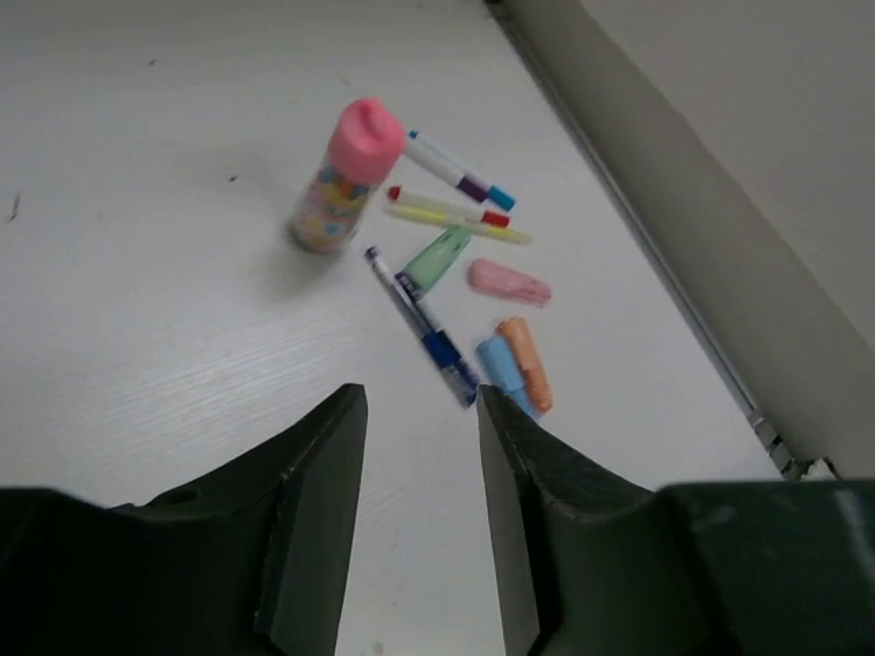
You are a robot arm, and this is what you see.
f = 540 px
In the pointing direction, the distance still to close between the jaws and the blue pen at <460, 376> is 15.9 centimeters.
The forward distance from the fingertips along the approach axis to the red-capped marker at <397, 194> is 30.7 centimeters.
Distance from the fingertips to the pink case at <494, 279>: 33.6 centimeters.
Measured left/right from the fingertips, the blue pen at <460, 376> sits 2.1 centimeters right.
